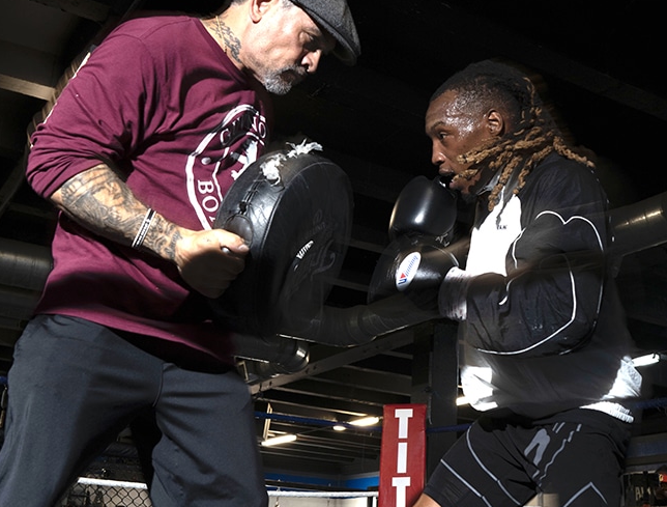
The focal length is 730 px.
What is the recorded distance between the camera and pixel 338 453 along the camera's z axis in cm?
1526

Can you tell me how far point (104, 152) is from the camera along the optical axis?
1.13 metres

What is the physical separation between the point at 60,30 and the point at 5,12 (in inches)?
9.7

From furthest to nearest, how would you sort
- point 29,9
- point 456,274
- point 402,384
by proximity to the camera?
point 402,384
point 29,9
point 456,274

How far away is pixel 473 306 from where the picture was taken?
1.47 metres

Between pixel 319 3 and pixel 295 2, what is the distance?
0.04m

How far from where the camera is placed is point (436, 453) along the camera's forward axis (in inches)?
213

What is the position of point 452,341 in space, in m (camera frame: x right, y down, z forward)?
(1.00, 0.74, 6.09)

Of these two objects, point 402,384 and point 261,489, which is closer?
point 261,489

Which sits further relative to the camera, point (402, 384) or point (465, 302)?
point (402, 384)

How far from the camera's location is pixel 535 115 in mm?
1803

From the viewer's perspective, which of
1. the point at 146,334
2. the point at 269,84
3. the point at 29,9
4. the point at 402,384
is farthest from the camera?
the point at 402,384

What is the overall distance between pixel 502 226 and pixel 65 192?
913 millimetres

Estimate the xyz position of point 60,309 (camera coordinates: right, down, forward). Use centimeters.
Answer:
(-41, 8, 112)

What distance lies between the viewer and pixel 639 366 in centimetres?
818

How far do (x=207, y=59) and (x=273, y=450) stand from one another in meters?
14.8

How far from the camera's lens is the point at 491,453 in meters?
1.62

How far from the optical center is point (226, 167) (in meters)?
1.31

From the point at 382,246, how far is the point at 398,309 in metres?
0.54

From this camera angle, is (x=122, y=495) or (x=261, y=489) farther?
(x=122, y=495)

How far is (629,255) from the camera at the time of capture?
472 cm

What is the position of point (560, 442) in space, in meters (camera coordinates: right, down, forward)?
(0.45, 0.38, 1.44)

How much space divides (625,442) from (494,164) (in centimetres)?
68
